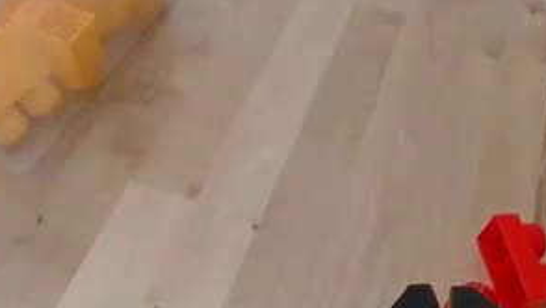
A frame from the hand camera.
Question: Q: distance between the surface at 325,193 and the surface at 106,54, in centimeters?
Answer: 19.9 cm

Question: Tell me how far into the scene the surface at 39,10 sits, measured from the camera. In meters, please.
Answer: 0.410 m

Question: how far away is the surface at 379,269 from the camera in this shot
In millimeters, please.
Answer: 397 mm

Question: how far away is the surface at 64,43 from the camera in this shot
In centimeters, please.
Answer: 43.8 cm

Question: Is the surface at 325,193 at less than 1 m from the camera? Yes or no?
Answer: yes

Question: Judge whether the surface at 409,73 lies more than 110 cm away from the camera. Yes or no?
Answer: no

